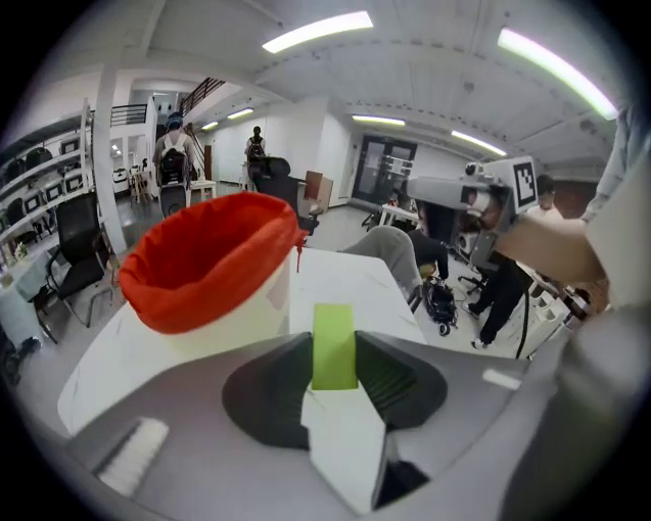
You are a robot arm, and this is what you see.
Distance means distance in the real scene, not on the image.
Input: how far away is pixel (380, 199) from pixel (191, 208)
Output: Just about 582.3 cm.
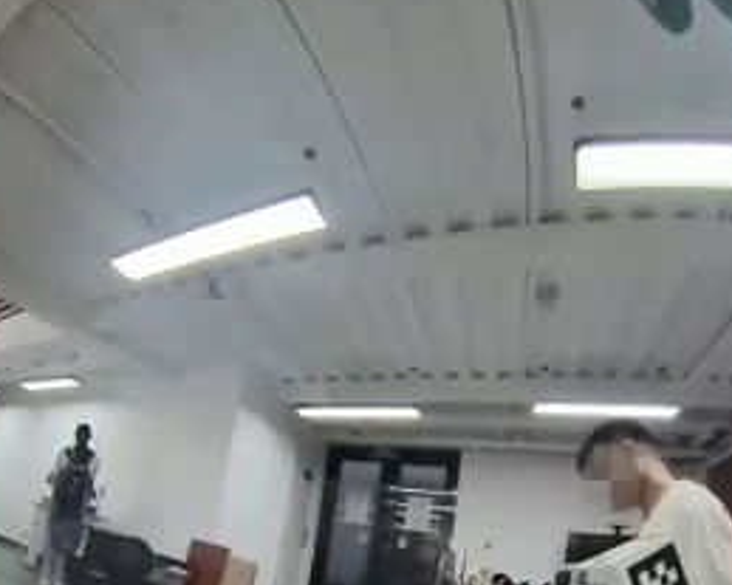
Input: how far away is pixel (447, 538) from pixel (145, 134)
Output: Just about 537.6 cm.
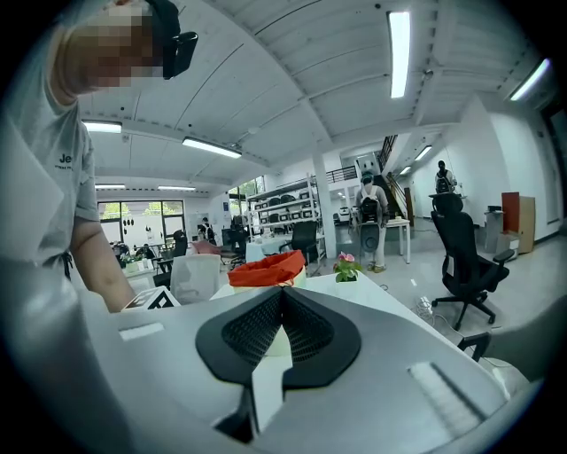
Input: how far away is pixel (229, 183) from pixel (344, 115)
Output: Just about 420.7 cm.
